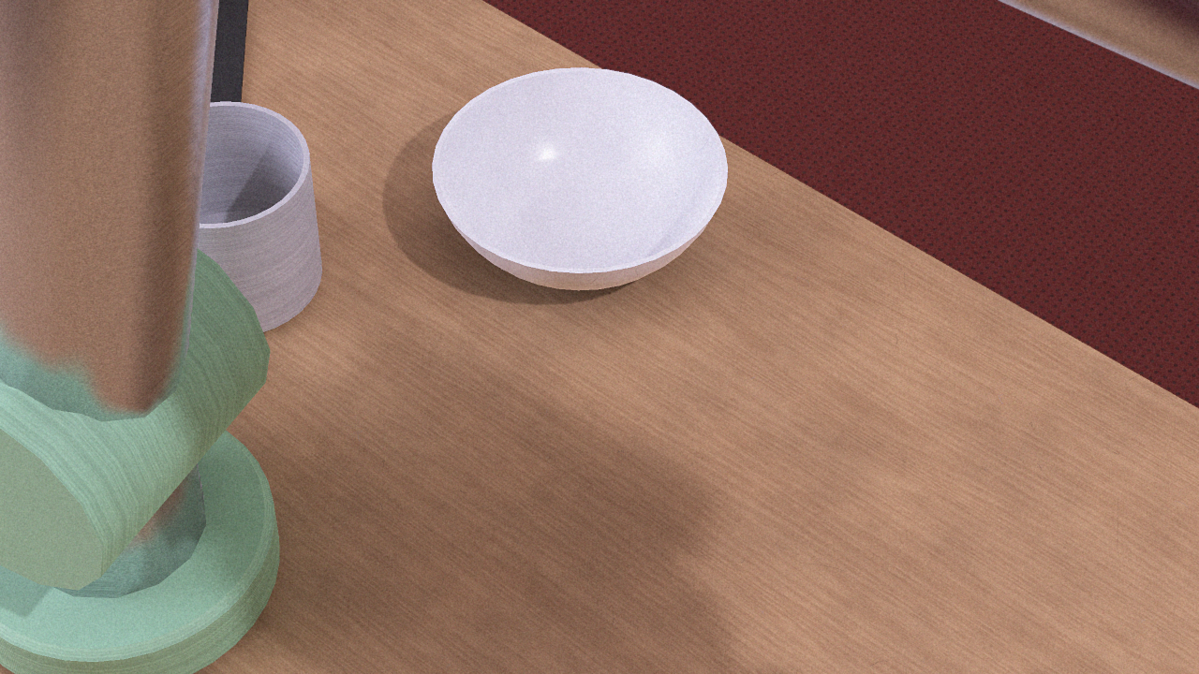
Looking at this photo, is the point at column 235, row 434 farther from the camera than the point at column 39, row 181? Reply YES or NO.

YES

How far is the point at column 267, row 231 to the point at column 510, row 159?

Approximately 16.5 cm

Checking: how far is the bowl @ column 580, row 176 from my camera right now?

Approximately 120.1 cm

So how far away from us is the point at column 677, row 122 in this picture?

Approximately 118.3 cm

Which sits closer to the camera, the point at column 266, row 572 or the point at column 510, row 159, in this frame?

The point at column 266, row 572

